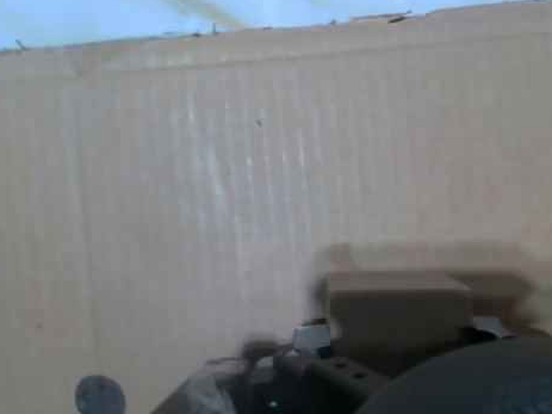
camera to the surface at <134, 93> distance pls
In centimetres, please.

24.4 centimetres

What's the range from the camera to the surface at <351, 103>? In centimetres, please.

24.1 centimetres

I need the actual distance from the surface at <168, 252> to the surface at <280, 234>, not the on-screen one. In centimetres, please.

5.0 centimetres

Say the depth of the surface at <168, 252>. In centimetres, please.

24.2 centimetres

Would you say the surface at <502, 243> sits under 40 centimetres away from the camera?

yes

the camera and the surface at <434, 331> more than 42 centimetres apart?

no

